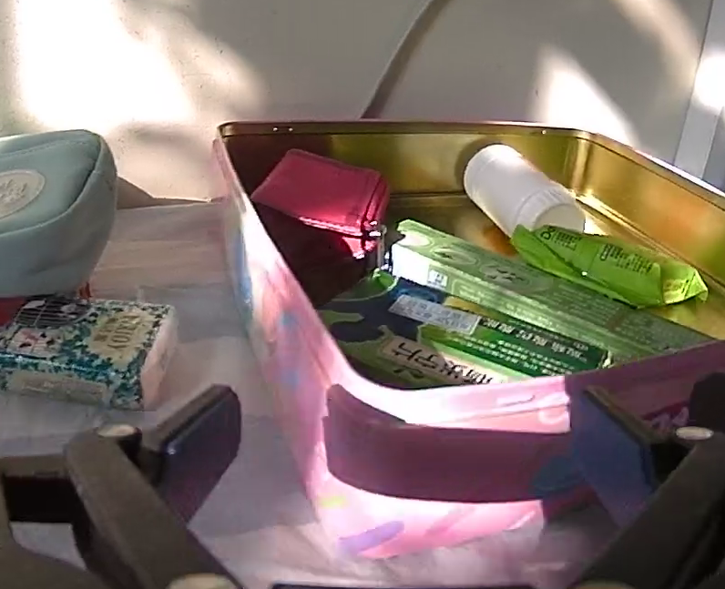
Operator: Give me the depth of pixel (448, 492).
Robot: Roughly 8.4 inches
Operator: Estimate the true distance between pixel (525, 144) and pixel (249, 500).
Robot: Roughly 14.9 inches
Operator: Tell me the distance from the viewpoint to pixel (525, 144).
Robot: Roughly 20.4 inches
